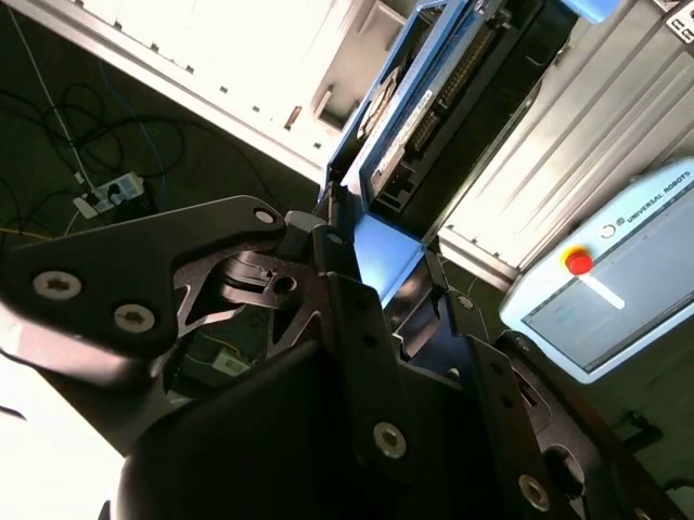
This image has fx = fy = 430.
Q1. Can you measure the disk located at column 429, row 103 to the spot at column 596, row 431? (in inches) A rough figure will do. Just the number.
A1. 4

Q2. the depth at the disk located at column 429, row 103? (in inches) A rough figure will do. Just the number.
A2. 5

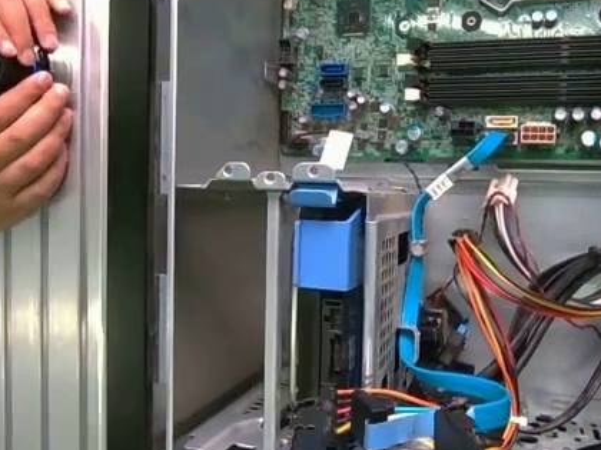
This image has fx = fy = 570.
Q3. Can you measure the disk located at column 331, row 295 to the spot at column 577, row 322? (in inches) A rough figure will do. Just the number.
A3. 7

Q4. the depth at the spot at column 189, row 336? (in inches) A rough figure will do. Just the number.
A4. 11

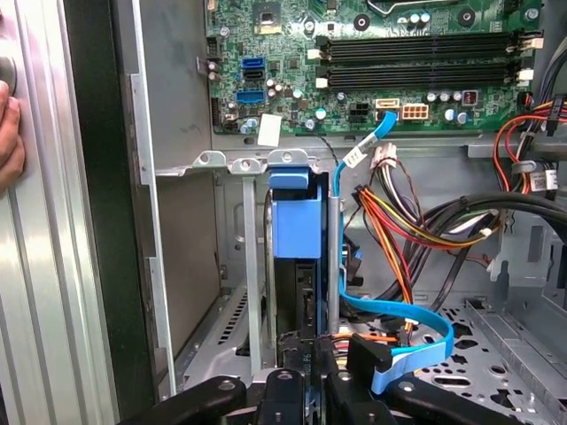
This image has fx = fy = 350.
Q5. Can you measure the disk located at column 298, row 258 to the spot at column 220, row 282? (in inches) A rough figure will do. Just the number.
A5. 7

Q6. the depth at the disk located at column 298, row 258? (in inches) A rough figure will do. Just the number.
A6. 6

